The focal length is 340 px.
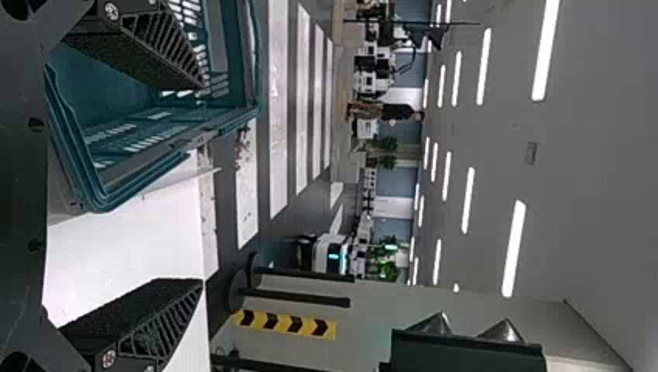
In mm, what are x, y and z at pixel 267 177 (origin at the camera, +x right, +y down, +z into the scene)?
(-574, -65, 3150)

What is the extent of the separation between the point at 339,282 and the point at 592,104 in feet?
8.515

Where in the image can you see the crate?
[166, 155]

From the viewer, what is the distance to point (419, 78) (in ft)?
38.464

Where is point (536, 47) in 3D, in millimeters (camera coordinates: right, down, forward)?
(2357, -1567, 3799)

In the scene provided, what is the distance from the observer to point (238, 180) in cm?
252.1

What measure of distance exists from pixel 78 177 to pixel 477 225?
6009 millimetres

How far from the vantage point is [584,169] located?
2.737 meters

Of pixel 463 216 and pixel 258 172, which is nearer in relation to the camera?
pixel 258 172

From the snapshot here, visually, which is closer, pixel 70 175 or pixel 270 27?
pixel 70 175

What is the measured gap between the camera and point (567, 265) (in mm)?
2864

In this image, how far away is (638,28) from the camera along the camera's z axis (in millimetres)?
2264

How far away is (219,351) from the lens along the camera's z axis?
2.372 meters

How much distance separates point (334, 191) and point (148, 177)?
23.350 feet

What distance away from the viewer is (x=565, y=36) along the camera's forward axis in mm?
3160

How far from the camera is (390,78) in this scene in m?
9.530

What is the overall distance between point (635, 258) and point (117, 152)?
9.423 feet

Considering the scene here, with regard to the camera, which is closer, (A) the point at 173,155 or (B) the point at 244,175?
(A) the point at 173,155
